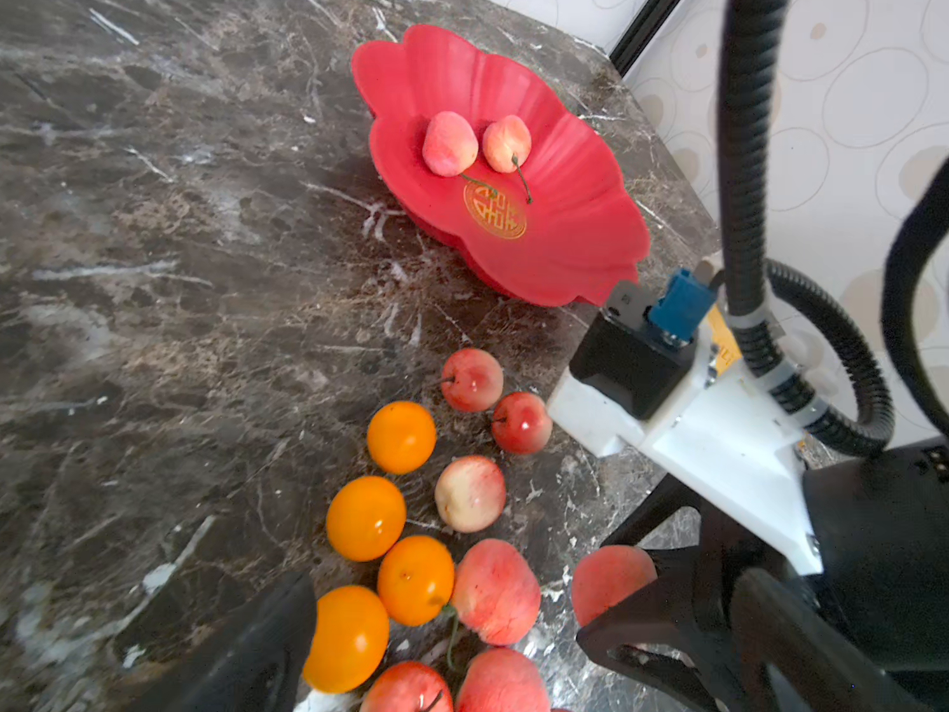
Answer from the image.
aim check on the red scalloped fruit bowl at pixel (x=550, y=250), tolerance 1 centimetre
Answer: no
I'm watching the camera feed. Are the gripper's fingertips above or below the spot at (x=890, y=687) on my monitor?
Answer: above
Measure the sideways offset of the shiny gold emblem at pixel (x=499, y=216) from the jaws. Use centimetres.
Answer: 1.8 centimetres to the left
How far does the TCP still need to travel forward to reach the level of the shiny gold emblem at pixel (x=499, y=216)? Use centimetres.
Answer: around 30.5 centimetres
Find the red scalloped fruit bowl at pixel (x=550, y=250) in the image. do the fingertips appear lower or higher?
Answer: lower
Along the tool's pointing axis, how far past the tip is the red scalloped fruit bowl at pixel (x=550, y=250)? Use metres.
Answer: around 0.306 metres
